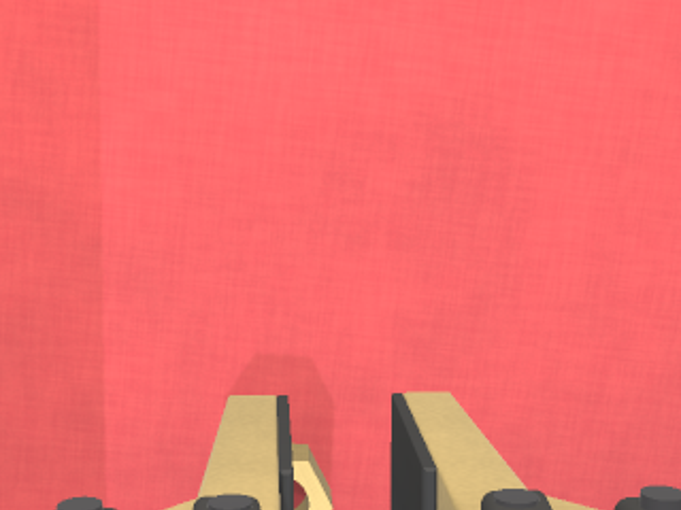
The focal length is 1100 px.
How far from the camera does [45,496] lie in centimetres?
30.0

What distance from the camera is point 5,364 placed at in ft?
0.960

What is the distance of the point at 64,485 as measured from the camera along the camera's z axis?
299 millimetres

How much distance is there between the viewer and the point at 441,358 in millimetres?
299

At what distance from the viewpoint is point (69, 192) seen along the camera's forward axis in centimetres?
28.6

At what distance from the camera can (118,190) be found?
28.6 cm

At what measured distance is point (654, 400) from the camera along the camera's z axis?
305 mm
